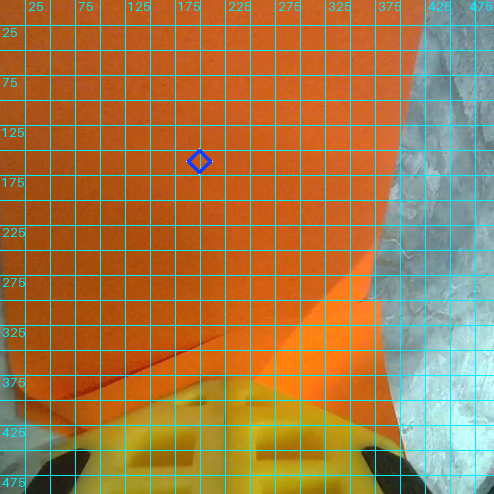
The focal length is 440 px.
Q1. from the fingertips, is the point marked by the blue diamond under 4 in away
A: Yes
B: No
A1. A

